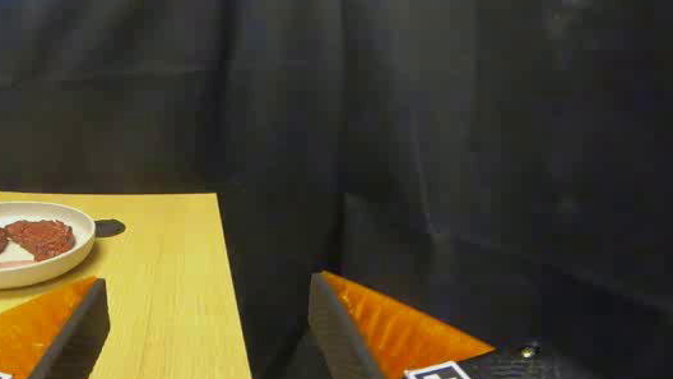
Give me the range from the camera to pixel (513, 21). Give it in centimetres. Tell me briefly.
The camera sees pixel (513, 21) at a depth of 58.2cm.
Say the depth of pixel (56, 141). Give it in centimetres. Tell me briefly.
The depth of pixel (56, 141) is 55.2cm.
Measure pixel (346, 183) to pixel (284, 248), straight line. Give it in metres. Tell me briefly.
Measured in 3D, the distance from pixel (346, 183) to pixel (284, 248) is 0.163m.
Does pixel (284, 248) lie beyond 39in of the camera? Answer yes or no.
no
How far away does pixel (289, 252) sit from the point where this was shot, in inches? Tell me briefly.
Pixel (289, 252) appears at a camera distance of 28.3in.
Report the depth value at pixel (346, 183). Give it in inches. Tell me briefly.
The range from the camera to pixel (346, 183) is 28.1in.
